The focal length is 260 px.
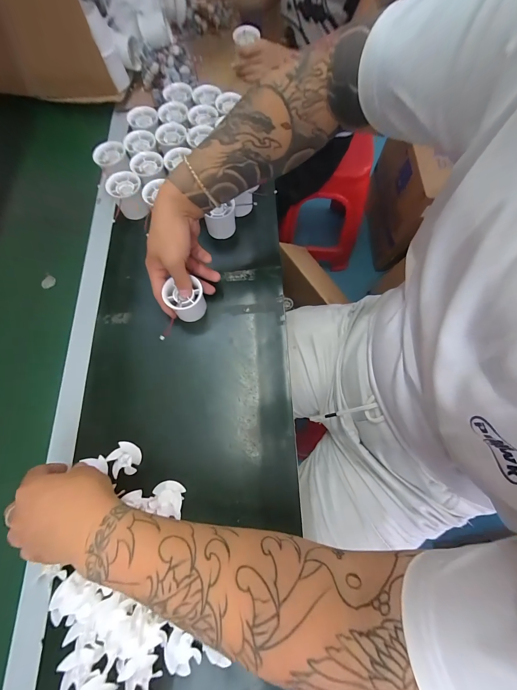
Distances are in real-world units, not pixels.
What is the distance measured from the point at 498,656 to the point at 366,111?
42.6cm

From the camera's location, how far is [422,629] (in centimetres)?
16.0

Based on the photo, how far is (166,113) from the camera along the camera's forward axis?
49.3 cm

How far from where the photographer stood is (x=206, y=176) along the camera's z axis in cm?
30.7

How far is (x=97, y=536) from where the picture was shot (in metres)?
0.21

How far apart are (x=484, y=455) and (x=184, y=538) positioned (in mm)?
257

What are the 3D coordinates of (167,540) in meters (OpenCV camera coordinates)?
(-0.076, 0.164, 0.217)

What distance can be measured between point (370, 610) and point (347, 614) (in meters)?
0.02

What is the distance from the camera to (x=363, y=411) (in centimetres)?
41.3

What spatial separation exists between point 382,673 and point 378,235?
50.38 inches

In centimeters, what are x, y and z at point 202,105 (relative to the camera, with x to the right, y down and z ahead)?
(-10.7, -46.3, 50.2)

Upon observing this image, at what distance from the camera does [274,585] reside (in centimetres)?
19.6

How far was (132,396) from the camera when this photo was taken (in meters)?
0.40

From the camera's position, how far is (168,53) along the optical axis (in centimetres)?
55.7

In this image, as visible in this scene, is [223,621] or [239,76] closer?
[223,621]

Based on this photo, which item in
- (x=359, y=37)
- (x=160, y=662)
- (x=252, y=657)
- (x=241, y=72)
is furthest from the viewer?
(x=241, y=72)

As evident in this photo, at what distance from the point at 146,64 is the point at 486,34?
0.65 metres

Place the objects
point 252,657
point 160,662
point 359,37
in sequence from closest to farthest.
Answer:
point 252,657 → point 359,37 → point 160,662

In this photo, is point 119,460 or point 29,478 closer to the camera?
point 29,478

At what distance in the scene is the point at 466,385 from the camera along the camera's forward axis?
221 mm

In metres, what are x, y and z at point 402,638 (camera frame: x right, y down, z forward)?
(0.092, 0.187, 0.166)

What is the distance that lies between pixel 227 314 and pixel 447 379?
0.30 metres

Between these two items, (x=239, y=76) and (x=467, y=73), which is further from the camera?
(x=239, y=76)
